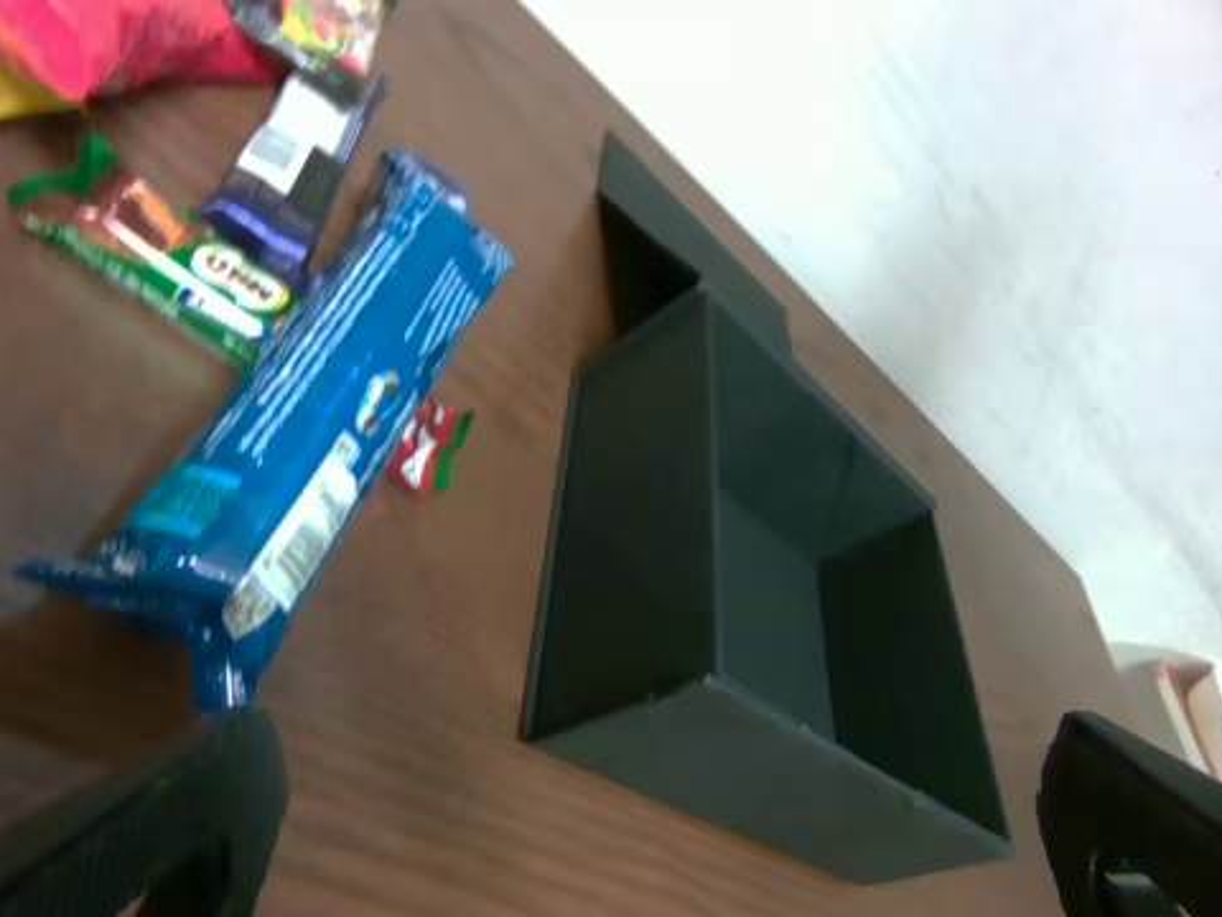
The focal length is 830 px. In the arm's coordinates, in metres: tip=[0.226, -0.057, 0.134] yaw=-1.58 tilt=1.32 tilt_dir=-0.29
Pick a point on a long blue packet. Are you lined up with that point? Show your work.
Long blue packet: at (210, 561)
Going straight down, the gripper lands: below the picture
Offset right in the picture ~ -0.025 m
Offset up in the picture ~ 0.063 m
Picture right, in the arm's axes = (cos(yaw), sin(yaw)) = (cos(-1.58), sin(-1.58)) = (-0.009, -1.000)
Picture up, in the arm's axes = (-sin(yaw), cos(yaw)) = (1.000, -0.009)
Move = offset right * picture right + offset up * picture up = -0.025 * (-0.009, -1.000) + 0.063 * (1.000, -0.009) = (0.063, 0.024) m
Target = tip + move = (0.226, -0.057) + (0.063, 0.024) = (0.289, -0.033) m
Distance to move = sqrt(0.063**2 + 0.024**2) = 0.067 m
Lined up (within 0.02 m)? 0.067 >= 0.02, so no
